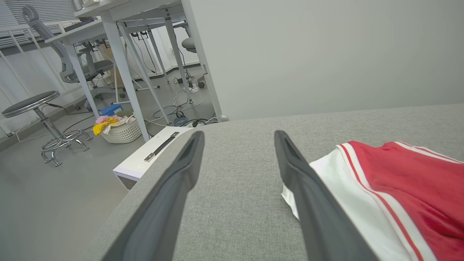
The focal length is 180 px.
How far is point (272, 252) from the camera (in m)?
0.179
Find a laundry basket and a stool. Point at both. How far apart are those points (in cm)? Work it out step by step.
Laundry basket: pixel (123, 134), depth ≈ 120.2 cm
Stool: pixel (62, 140), depth ≈ 129.9 cm
Offset across the image ≈ 55.1 cm
Depth offset = 129.9 - 120.2 = 9.7 cm
Total distance = sqrt(offset across the image^2 + depth offset^2) = sqrt(55.1^2 + 9.7^2) = 55.9 cm
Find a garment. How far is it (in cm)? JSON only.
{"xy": [393, 183], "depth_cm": 18.8}
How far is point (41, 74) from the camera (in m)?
2.155
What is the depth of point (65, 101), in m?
2.449
